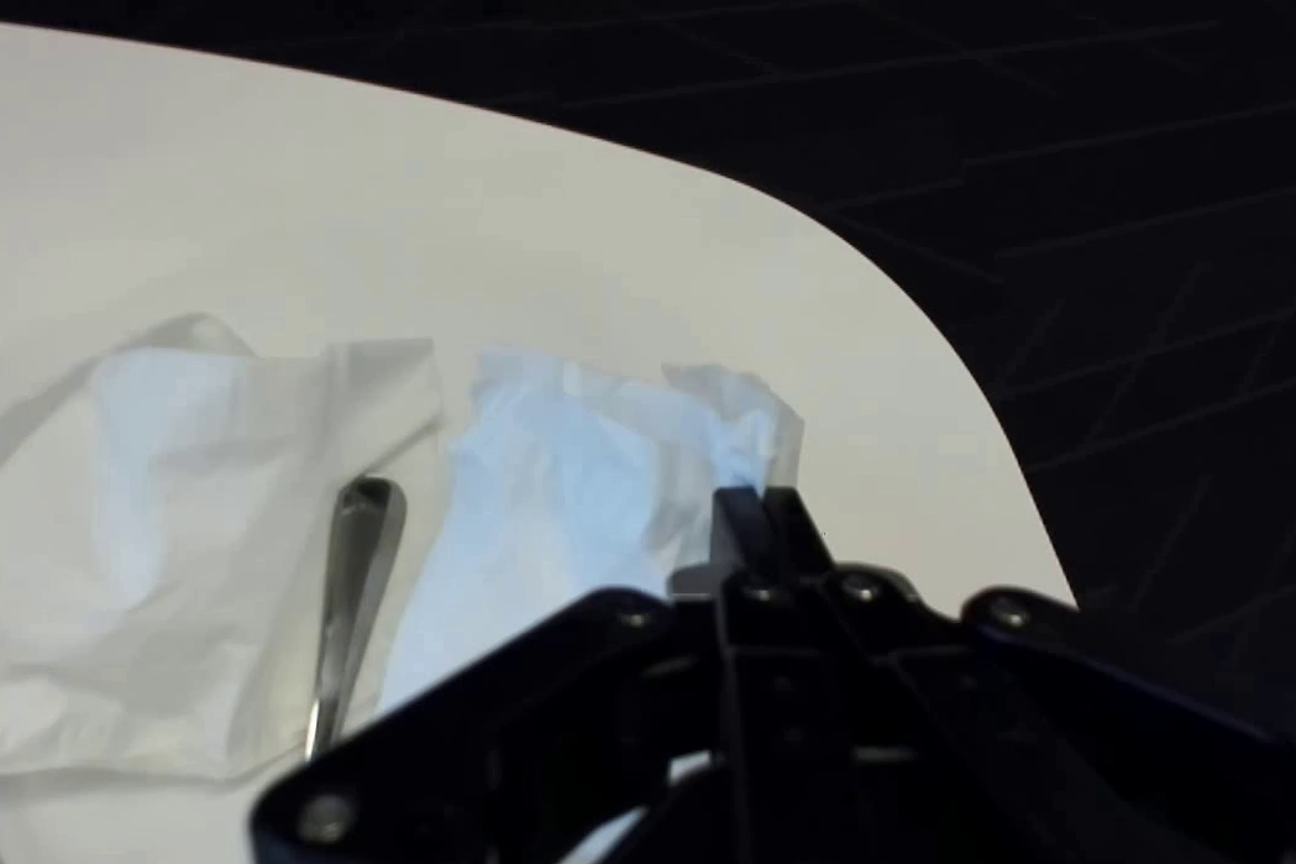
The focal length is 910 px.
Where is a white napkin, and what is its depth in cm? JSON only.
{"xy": [57, 579], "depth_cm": 19.7}
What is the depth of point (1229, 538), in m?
1.404
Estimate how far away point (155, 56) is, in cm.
25.4
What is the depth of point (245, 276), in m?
0.251
